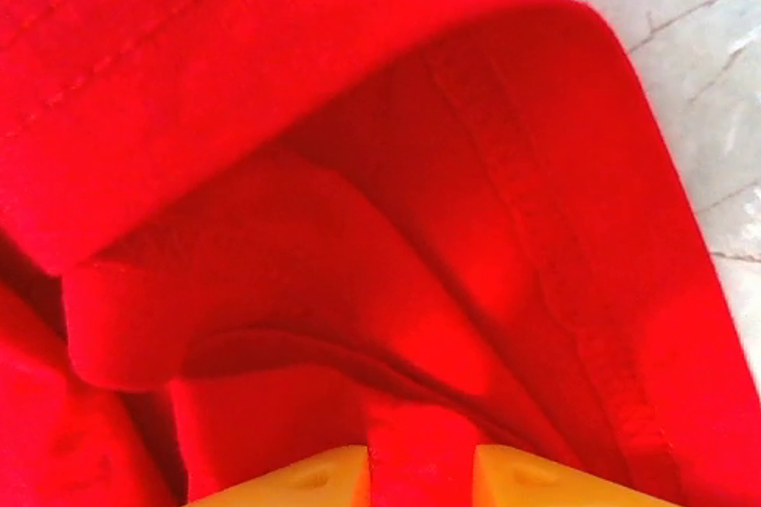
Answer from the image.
EE vertical move in image to aim at the red cloth at (x=346, y=193) ... up
lateral move to align with the red cloth at (x=346, y=193) ... left by 0.9 centimetres
